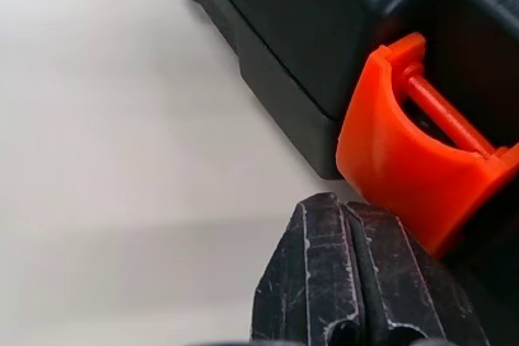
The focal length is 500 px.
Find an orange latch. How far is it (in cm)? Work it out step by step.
Location: (425, 169)
Edges: (356, 83), (485, 202)
Size in pixels = sqrt((485 - 356)^2 + (202 - 83)^2) = 176 px
Physical size ≈ 2.8 cm
Distance = focal length * physical size / size in pixels = 500 * 2.8 / 176 = 8.0 cm
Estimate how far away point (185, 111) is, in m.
0.134
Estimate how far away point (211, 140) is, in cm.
13.0
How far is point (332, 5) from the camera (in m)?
0.084
